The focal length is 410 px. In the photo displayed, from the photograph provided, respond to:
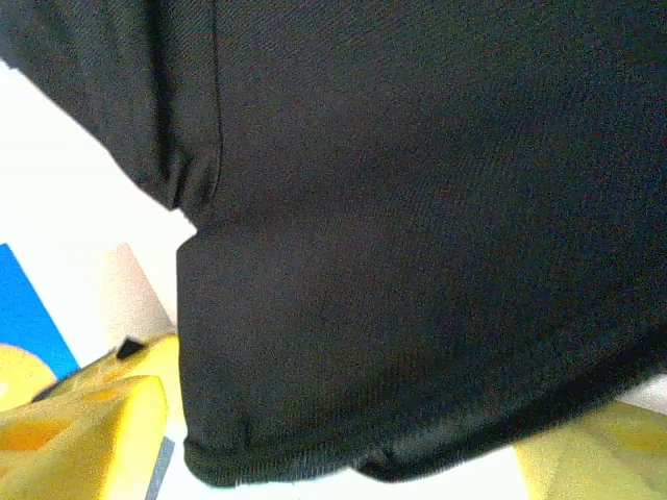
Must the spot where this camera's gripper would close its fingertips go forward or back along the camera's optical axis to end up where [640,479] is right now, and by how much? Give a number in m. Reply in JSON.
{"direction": "back", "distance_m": 0.038}

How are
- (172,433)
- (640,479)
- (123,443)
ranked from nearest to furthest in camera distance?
1. (640,479)
2. (123,443)
3. (172,433)

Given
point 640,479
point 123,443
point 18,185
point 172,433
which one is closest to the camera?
point 640,479

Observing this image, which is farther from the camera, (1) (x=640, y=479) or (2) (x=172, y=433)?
(2) (x=172, y=433)

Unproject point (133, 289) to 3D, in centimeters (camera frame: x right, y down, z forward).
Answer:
(-30.5, 6.3, 63.2)

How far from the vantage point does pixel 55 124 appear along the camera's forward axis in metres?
0.604

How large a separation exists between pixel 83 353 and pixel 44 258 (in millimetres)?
146

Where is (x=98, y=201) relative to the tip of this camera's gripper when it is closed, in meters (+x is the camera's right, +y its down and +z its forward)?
(-0.357, -0.106, 0.529)

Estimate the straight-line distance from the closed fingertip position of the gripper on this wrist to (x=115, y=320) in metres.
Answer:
0.616

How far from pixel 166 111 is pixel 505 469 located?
22.6 cm

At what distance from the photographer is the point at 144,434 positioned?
85 mm

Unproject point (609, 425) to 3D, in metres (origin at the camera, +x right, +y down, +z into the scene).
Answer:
(0.048, 0.031, 0.070)

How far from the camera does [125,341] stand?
196 mm

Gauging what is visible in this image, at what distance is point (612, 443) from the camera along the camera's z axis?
0.064 meters

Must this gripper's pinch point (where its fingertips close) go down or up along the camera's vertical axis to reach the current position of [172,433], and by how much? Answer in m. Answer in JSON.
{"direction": "down", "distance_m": 0.042}

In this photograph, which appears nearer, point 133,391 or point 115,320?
point 133,391

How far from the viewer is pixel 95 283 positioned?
1.984ft

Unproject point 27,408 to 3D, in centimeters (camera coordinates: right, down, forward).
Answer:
(-5.5, 2.9, 7.4)

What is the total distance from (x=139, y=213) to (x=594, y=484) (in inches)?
20.36

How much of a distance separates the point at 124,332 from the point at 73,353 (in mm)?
70

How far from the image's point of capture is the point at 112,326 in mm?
608

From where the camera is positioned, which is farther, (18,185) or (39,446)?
(18,185)

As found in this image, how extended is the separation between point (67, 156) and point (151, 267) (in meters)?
0.219

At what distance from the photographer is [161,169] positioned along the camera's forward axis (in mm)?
204

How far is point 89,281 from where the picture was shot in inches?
23.62

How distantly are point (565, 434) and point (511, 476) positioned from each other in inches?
5.72

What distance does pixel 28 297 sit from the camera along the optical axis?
557mm
